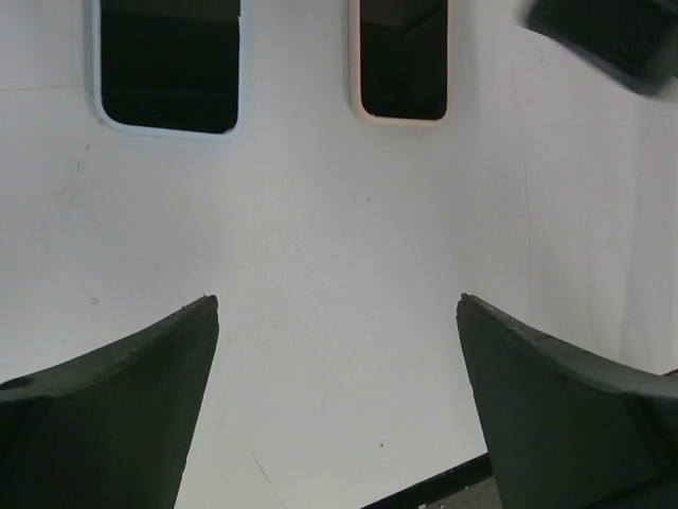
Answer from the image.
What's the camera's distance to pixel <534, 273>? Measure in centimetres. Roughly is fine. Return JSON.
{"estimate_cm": 37}
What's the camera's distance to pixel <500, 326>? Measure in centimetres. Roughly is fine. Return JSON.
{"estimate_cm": 11}
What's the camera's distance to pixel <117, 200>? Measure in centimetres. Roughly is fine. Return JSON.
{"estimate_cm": 23}
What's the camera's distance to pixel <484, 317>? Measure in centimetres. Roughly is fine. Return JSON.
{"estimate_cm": 12}
